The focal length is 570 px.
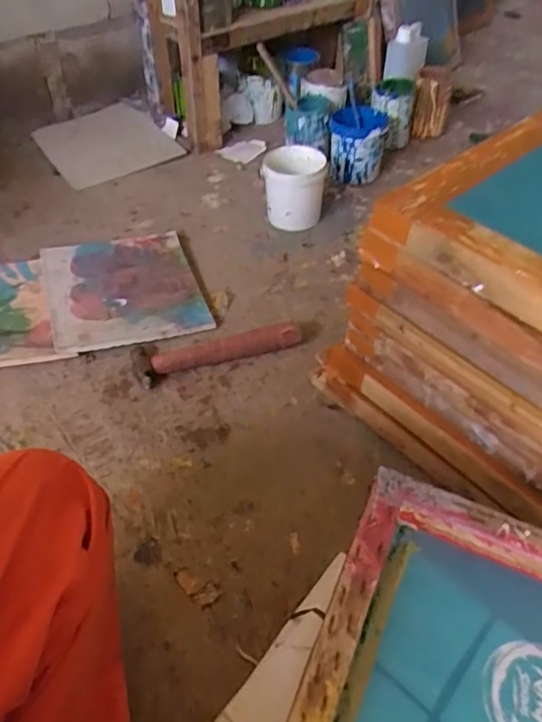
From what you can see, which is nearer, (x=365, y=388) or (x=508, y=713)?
(x=508, y=713)

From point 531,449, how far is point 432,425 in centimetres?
12.3

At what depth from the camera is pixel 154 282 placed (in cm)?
98.0

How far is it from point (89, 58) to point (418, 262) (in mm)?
933

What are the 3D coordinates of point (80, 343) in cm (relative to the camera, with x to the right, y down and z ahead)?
(-28.9, -2.7, 86.5)

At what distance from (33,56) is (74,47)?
0.084 meters

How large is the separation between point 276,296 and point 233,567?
1.559 ft

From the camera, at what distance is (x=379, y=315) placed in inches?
26.15

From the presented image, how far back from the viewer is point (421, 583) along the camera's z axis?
0.514m

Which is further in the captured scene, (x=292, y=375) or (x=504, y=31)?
(x=504, y=31)

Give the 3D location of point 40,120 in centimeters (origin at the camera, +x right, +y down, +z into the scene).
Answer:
(-56.0, -58.3, 138.0)

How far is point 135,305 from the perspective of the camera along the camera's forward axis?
3.100 ft

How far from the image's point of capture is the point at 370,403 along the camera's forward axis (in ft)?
2.479

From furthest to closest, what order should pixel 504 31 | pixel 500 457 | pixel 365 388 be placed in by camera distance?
pixel 504 31, pixel 365 388, pixel 500 457

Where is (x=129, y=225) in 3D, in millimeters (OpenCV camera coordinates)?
(-277, -266, 1116)

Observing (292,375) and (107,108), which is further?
(107,108)

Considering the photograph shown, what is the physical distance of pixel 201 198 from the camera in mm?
1157

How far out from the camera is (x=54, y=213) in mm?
1140

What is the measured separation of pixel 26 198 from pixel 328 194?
623 millimetres

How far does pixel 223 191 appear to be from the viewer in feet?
3.860

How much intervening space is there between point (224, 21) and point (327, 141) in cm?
29.9

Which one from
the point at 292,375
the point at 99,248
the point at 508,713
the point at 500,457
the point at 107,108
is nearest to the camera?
the point at 508,713

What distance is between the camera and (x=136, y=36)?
118.5cm
